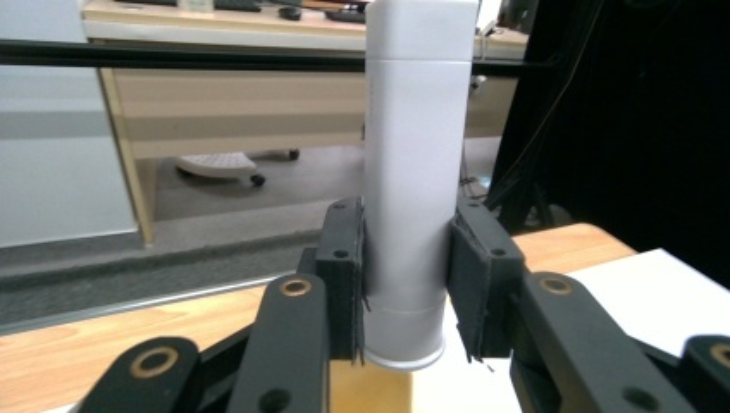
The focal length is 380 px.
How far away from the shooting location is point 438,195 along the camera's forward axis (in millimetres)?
88

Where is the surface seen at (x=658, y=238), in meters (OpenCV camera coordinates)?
(0.960, 0.104, 1.216)

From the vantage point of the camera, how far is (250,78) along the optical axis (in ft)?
3.796

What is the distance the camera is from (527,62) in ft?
3.838

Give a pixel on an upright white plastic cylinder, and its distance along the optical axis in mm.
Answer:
(419, 172), 86 mm

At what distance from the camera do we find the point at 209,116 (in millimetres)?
1168

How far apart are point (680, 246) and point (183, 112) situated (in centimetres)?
159.7

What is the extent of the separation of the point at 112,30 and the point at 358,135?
80.4 cm

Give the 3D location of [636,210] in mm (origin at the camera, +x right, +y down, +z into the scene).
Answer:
(920, 14, 1261)

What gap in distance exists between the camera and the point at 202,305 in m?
0.360

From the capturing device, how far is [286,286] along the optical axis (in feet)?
0.229

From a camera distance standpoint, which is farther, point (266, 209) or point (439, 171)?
point (266, 209)

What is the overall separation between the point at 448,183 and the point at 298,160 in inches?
75.51

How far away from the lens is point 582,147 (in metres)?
1.379

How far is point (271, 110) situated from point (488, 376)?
44.05 inches

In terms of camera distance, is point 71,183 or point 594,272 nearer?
point 594,272

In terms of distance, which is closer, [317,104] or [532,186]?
[317,104]

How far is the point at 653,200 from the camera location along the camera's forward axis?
3.969 ft
